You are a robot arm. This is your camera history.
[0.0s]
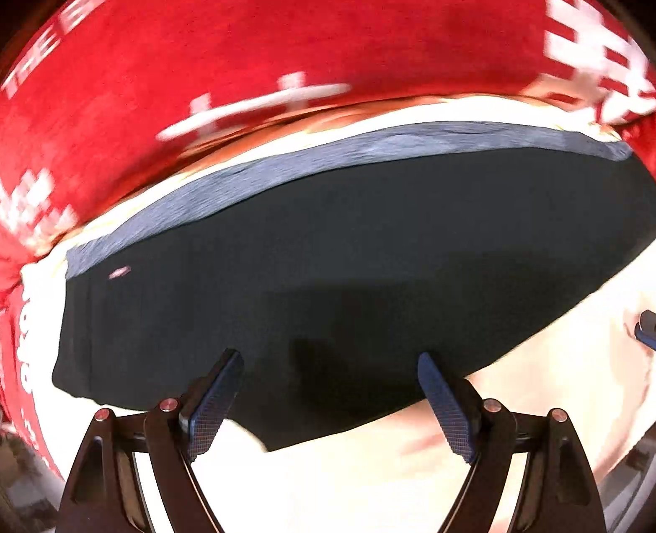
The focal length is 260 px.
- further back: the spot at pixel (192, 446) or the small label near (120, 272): The small label near (120, 272)
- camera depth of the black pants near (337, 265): 17 centimetres
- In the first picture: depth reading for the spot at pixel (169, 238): 19 centimetres
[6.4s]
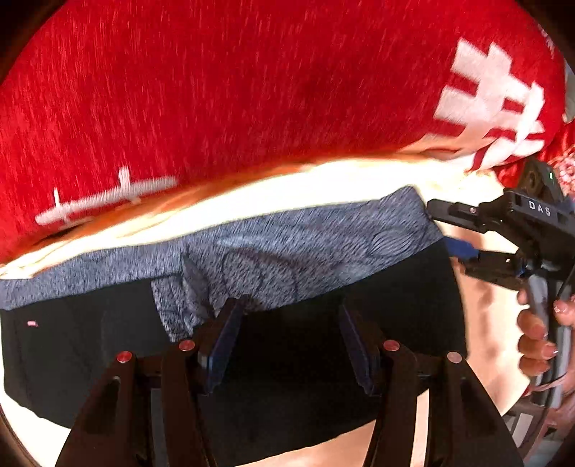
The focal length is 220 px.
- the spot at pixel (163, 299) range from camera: 14 centimetres
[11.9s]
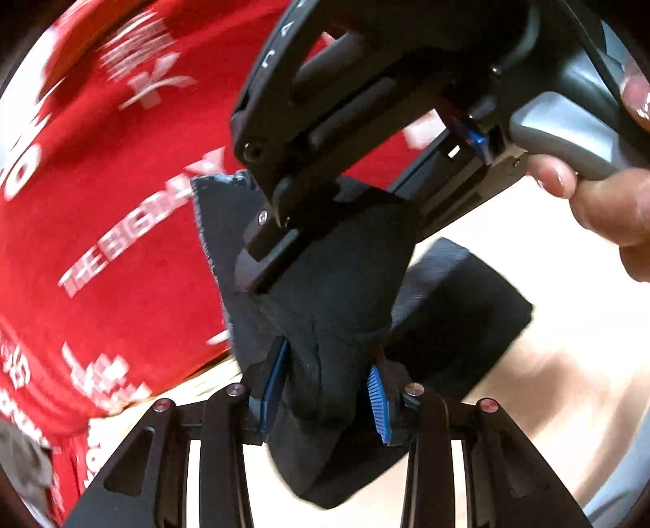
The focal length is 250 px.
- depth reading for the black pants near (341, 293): 9 centimetres
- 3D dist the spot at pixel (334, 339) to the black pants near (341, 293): 2 centimetres
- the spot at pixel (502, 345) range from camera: 17 centimetres
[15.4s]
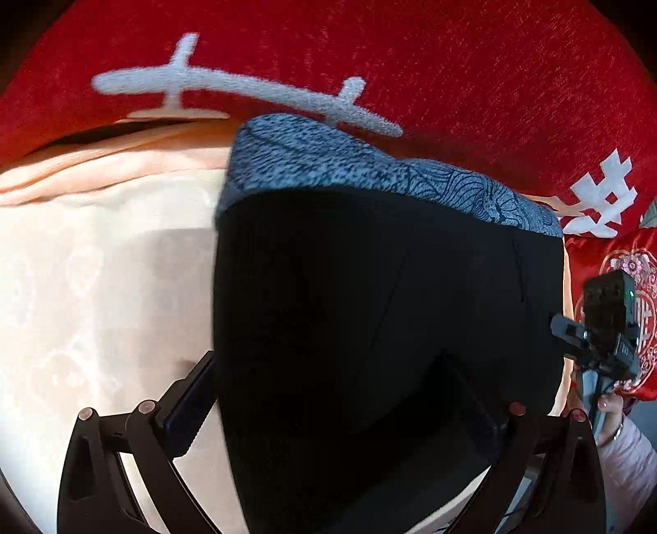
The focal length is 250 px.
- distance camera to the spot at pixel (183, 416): 7 centimetres
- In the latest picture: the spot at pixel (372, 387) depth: 9 centimetres
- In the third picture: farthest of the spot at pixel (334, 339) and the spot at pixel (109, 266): The spot at pixel (109, 266)
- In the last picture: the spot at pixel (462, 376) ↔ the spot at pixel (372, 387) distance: 4 centimetres
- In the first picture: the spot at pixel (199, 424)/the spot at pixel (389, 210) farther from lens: The spot at pixel (389, 210)
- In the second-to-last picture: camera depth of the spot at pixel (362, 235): 9 centimetres
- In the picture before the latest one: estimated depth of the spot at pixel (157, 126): 22 centimetres
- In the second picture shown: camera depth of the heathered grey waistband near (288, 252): 15 centimetres
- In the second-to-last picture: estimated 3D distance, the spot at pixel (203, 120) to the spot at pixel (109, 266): 23 centimetres
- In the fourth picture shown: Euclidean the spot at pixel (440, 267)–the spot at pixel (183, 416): 12 centimetres
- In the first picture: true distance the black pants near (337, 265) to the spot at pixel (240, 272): 7 centimetres
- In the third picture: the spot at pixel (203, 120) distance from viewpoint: 24 centimetres
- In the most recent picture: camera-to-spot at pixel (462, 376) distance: 8 centimetres
